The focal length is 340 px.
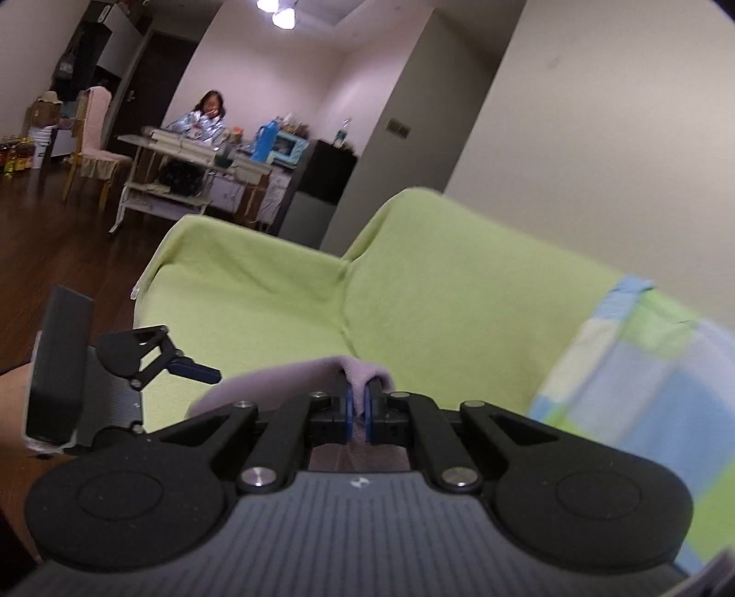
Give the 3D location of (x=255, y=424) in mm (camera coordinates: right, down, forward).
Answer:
(-28, 31, 80)

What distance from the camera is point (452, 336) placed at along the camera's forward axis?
0.67 metres

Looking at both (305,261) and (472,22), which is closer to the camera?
(305,261)

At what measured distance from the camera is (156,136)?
5.470 ft

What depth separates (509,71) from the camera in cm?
111.0

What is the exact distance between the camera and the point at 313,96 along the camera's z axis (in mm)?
3133

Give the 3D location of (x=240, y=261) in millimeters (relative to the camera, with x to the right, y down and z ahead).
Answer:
(-377, -116, 978)

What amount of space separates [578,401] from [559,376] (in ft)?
0.16

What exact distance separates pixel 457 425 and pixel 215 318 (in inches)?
30.50

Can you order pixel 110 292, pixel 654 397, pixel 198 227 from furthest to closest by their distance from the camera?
pixel 110 292
pixel 198 227
pixel 654 397

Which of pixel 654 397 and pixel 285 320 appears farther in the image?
pixel 285 320

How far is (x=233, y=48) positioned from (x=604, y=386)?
3.94 metres

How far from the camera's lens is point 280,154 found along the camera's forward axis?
283.8 centimetres

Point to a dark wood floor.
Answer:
(60, 239)

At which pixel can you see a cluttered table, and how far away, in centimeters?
[183, 152], 176.1 centimeters

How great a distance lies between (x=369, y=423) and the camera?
0.09 meters

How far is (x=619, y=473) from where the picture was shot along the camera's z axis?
0.05 meters

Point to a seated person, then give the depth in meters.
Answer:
[206, 115], 2.336 meters

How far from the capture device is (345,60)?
2995 mm

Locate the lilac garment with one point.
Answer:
(362, 372)

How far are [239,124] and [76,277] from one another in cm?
246.1
